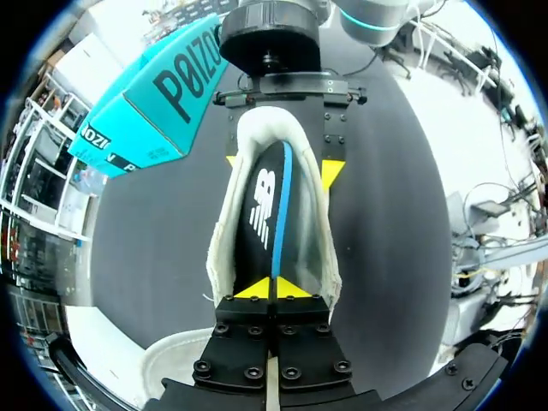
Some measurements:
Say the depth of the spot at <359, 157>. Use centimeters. Maybe 20.9 centimeters.
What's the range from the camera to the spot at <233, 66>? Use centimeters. Its depth is about 34.3 centimeters.
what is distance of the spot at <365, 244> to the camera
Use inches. Looks like 7.0 inches.
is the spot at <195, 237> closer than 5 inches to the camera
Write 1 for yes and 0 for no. 0
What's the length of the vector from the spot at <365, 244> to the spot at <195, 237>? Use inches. My estimate is 8.1 inches.
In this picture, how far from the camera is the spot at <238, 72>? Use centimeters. Close to 32.6 centimeters.
